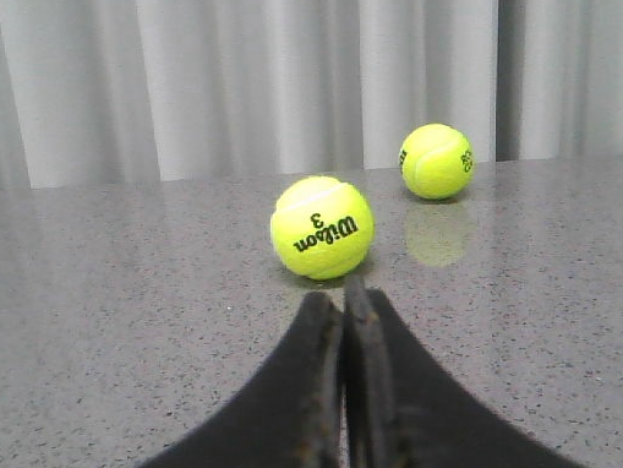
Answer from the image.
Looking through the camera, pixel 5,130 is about 68 cm away.
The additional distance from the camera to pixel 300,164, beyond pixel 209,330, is 32 cm.
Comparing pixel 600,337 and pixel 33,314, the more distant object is pixel 33,314.
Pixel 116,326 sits 37 cm from the camera.
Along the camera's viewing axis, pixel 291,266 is 39 cm out.
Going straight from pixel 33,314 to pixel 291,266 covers 16 cm.
